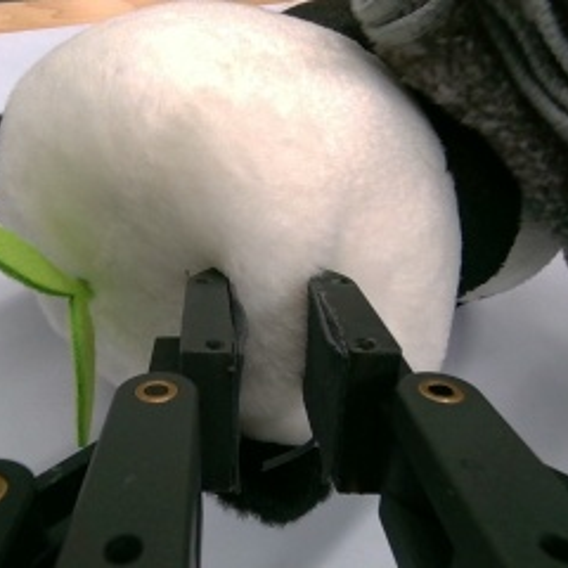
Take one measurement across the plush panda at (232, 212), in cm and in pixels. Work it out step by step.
Actual size ≈ 10.5 cm
Opposite edges: (96, 349), (380, 65)
Size in pixels = √((380 - 96)² + (349 - 65)²) = 402 px
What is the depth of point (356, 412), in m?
0.077
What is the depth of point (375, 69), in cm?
13.1
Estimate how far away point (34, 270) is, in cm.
11.2
